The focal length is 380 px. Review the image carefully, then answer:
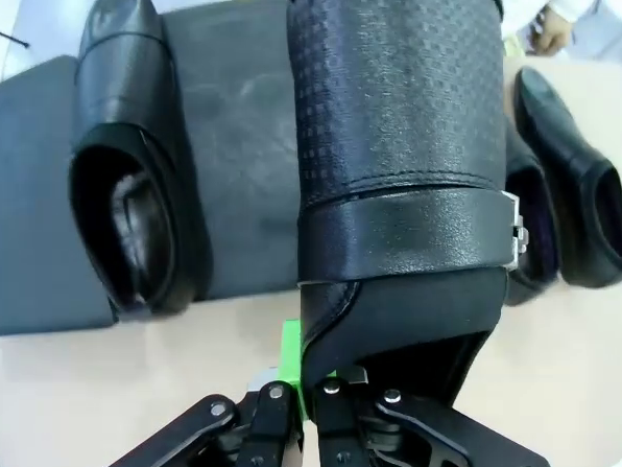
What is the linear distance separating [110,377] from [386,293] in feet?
1.219

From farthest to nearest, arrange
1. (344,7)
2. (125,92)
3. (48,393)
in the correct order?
1. (48,393)
2. (125,92)
3. (344,7)

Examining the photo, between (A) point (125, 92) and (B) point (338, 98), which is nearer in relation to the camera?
(B) point (338, 98)

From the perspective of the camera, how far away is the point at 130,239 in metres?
0.243

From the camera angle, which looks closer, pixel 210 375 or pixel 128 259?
pixel 128 259

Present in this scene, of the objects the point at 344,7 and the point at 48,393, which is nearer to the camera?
the point at 344,7

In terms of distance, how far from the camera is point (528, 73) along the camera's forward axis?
0.379 metres

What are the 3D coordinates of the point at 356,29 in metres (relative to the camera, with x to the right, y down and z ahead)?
(0.012, -0.051, 0.086)

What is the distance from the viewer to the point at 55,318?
0.288m

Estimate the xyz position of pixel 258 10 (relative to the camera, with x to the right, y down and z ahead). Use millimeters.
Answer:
(-44, -187, 279)

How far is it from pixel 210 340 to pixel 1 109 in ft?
1.035

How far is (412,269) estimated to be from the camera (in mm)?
87

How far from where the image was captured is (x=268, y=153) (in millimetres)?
292

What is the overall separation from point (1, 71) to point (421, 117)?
210.5 centimetres

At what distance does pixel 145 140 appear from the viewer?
8.04 inches

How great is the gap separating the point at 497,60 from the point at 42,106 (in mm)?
350

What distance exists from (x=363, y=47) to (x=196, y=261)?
0.213 m

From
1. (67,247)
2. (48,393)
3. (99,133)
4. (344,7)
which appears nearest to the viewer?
(344,7)

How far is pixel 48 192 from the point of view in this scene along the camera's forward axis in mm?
278

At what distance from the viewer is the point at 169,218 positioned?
0.217 m

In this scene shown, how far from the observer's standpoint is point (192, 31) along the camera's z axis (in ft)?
0.907

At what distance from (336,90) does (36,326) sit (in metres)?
0.356

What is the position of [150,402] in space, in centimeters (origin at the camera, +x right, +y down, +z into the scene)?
(-16.6, 17.6, 34.3)
